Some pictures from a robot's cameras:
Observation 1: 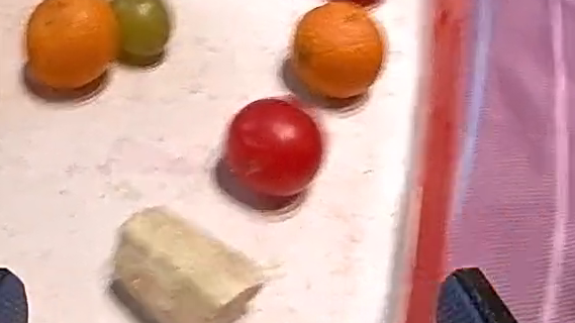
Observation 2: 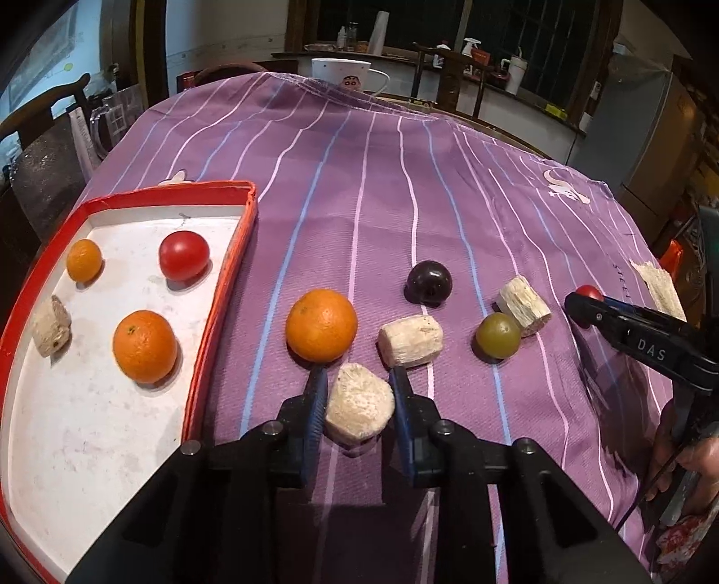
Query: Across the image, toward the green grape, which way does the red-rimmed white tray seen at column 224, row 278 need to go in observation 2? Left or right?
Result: Right
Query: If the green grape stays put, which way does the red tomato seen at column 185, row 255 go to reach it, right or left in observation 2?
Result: Right
